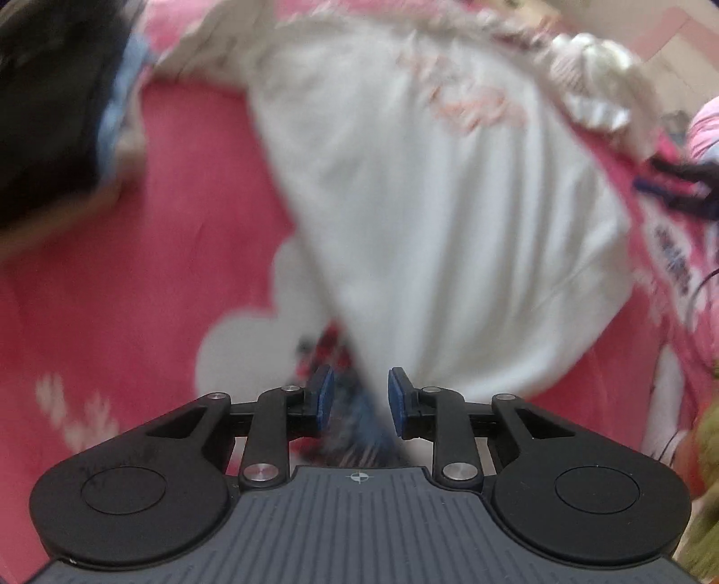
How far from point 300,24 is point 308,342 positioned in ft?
1.024

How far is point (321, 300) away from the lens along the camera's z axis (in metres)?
0.201

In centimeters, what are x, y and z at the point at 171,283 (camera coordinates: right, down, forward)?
(-11.6, -0.8, 18.2)

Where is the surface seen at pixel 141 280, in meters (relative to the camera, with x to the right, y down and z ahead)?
(-0.137, -0.009, 0.177)

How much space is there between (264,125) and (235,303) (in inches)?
5.59

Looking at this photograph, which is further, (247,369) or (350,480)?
(247,369)

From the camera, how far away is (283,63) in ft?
0.825

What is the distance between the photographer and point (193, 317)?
0.180 metres

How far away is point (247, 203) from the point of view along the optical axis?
212mm

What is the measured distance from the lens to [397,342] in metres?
0.177

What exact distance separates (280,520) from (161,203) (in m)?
0.218

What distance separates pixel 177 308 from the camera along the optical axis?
0.178m

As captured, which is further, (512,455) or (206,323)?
(206,323)

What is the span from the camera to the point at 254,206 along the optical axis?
213mm

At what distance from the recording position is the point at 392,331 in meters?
0.180

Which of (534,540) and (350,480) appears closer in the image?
(534,540)

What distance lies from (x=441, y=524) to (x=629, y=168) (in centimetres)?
68.2
